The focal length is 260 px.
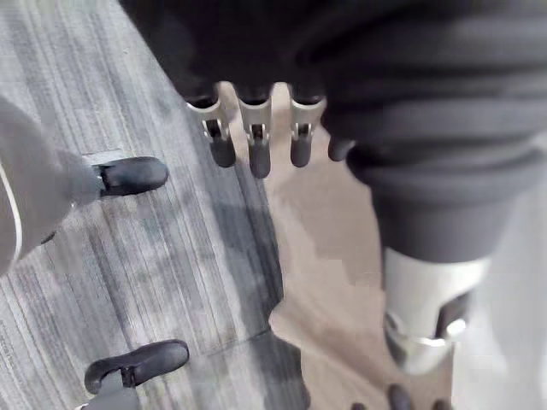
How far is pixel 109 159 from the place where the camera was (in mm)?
498

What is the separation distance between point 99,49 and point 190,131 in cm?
21.2

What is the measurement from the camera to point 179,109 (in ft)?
1.776

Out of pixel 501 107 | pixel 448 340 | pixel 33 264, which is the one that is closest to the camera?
pixel 501 107

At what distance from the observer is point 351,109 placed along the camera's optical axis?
0.059 metres

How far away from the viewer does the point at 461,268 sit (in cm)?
6.2

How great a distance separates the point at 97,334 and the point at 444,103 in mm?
644

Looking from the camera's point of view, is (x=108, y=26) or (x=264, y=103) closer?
(x=264, y=103)

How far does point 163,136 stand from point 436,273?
0.573 meters

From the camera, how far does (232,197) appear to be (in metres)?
0.591

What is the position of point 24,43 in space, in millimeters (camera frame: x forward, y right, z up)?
(440, -452, 299)

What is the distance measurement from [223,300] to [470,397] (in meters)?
0.500

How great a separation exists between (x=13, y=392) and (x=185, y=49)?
69.0 centimetres

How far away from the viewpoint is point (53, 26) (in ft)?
1.493

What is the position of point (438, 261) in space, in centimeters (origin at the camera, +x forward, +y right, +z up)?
(6.5, 4.0, -1.2)

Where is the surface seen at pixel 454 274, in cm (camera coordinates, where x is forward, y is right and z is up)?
(6.2, 4.2, -1.5)

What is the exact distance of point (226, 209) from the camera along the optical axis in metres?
0.590

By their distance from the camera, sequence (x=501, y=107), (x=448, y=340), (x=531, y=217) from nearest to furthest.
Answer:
(x=501, y=107) → (x=448, y=340) → (x=531, y=217)

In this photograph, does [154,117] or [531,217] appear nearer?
[531,217]

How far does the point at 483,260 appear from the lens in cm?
6.4

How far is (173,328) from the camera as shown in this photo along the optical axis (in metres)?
0.549

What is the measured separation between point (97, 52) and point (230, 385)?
75.2 cm

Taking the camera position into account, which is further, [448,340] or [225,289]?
[225,289]
